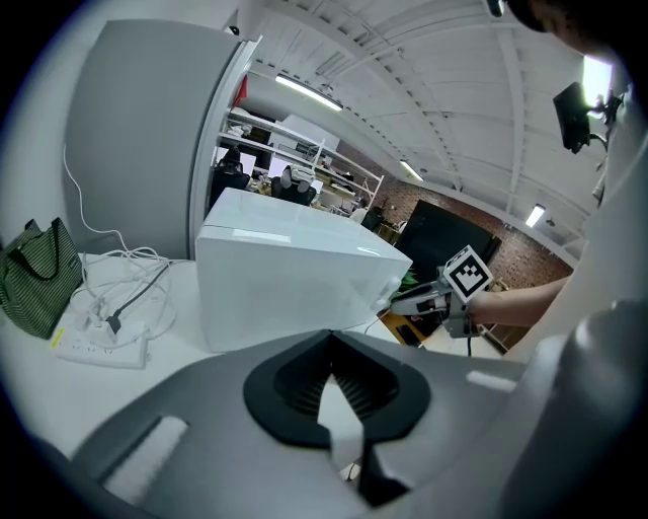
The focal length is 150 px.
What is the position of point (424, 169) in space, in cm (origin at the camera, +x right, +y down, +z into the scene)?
(295.0, -260.2, 372.2)

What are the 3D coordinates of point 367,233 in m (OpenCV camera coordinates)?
(0.124, -0.070, 0.444)

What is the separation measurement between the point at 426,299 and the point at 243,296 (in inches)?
12.16

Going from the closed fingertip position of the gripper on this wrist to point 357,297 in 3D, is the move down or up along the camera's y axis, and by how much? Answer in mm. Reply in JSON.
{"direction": "down", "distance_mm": 39}

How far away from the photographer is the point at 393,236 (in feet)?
12.96

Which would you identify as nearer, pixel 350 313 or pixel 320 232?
pixel 320 232

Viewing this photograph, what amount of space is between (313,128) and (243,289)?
471.3cm

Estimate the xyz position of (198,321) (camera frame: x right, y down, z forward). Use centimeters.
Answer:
(-28.0, 14.4, 26.7)

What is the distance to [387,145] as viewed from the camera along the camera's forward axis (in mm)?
3405

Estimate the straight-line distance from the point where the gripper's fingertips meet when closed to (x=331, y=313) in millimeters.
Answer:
228

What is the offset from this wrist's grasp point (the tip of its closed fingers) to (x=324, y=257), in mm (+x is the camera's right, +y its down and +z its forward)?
(-9, -52, 112)

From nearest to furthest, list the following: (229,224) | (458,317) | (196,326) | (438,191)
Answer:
(229,224) → (458,317) → (196,326) → (438,191)

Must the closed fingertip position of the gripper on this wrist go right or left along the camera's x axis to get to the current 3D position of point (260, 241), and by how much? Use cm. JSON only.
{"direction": "left", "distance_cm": 8.1}

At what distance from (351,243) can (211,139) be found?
50.5cm

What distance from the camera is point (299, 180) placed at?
1.45 m

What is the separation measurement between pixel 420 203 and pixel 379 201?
5.29 m

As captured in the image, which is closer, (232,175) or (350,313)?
(350,313)

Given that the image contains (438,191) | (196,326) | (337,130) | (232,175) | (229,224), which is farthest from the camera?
(438,191)

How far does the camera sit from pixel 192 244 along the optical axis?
0.45 metres

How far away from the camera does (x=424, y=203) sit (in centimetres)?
58.1

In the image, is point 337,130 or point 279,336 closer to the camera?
point 279,336

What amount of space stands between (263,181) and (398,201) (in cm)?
456.3

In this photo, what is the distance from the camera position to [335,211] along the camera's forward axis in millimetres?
3335

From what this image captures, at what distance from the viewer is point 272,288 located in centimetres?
20.9

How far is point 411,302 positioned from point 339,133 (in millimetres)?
4218

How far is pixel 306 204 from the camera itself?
171.3cm

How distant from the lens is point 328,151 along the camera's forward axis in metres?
2.82
